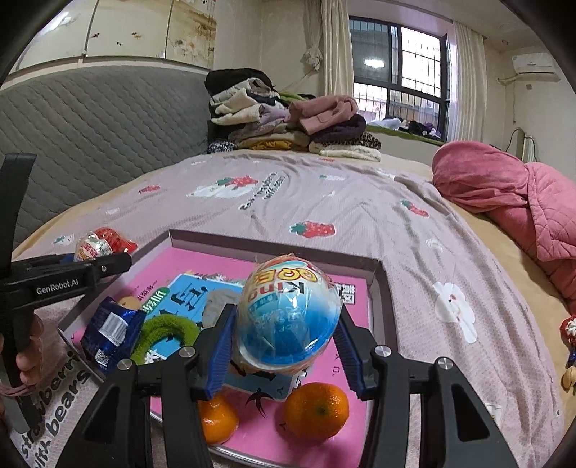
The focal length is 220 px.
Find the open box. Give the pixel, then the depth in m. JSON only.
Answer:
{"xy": [381, 284], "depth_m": 0.226}

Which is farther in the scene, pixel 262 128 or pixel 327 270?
pixel 262 128

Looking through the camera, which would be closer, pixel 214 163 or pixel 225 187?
pixel 225 187

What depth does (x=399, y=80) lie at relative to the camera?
2187 mm

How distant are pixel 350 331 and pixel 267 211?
0.348 metres

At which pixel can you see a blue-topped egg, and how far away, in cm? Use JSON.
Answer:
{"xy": [288, 313], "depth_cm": 9.0}

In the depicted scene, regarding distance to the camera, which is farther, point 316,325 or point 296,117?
point 296,117

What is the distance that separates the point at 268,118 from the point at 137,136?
2.351 ft

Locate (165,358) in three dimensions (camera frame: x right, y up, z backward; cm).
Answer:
(-10.3, -9.1, -15.4)

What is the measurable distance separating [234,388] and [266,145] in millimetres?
1202

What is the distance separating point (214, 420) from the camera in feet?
0.314

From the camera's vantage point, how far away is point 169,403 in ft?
0.161

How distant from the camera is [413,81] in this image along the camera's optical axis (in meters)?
2.117

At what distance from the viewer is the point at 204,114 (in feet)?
3.588

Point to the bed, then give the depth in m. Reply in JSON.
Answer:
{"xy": [360, 202], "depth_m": 0.460}

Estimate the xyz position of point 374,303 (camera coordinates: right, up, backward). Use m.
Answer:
(0.094, -0.055, -0.215)

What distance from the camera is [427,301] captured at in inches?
8.63

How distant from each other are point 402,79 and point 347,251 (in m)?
3.532

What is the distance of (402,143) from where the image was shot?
218.5 centimetres

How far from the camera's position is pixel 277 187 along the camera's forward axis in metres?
0.523
